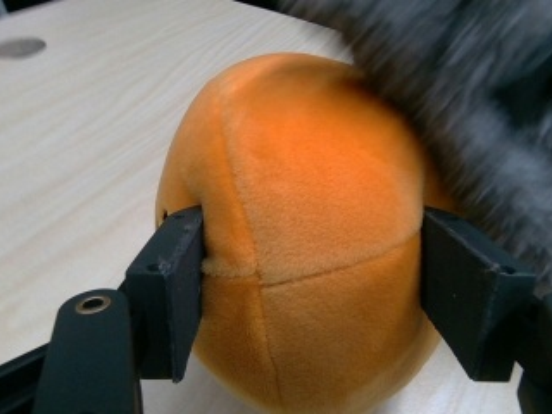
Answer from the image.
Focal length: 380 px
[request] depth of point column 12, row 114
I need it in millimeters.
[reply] 299 millimeters
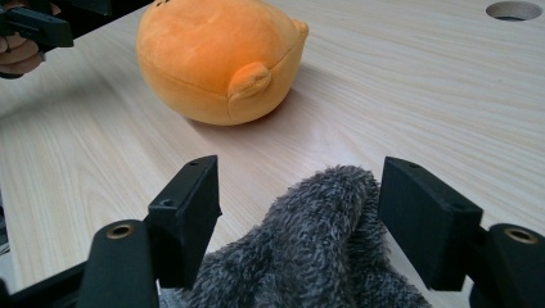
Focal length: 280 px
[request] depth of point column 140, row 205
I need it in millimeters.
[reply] 225 millimeters
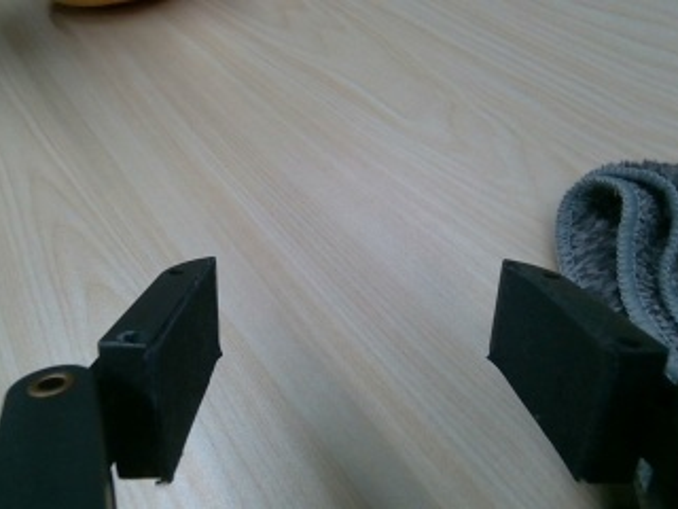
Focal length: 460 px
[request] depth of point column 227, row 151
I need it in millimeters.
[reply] 220 millimeters
